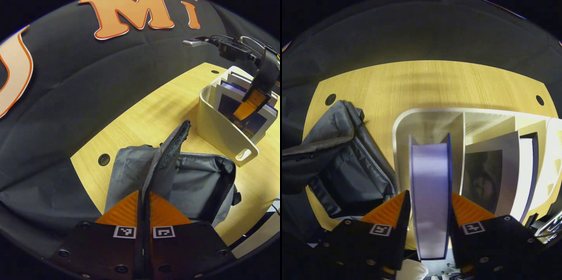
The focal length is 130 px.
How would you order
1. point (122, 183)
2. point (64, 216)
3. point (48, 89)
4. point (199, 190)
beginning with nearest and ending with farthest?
point (48, 89), point (199, 190), point (122, 183), point (64, 216)

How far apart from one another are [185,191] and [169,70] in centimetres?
63.7

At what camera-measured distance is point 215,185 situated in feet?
0.995

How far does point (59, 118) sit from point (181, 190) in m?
0.473

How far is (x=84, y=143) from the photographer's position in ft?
1.773

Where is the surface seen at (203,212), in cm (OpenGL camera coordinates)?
(18.6, -24.3, -27.1)

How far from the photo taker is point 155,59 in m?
0.423

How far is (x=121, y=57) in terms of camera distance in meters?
0.330

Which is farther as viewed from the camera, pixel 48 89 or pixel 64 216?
pixel 64 216

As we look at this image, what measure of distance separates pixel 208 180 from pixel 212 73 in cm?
75.8

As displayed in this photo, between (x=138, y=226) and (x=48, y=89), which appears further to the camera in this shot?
(x=48, y=89)

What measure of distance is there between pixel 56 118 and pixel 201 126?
19.07 inches

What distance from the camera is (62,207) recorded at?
18.90 inches

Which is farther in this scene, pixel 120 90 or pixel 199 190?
pixel 120 90

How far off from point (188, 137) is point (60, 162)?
574mm

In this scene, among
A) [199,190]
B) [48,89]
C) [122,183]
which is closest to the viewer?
[48,89]

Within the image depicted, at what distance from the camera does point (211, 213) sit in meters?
0.252

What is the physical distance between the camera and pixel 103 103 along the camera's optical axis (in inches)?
17.53

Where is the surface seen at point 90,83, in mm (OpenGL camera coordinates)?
(-160, 208, -340)

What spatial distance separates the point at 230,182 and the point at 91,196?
0.486 metres

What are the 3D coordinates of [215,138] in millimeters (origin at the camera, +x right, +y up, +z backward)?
(246, 7, -354)

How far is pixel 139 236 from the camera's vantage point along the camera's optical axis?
59mm

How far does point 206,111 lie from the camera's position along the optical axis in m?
0.297
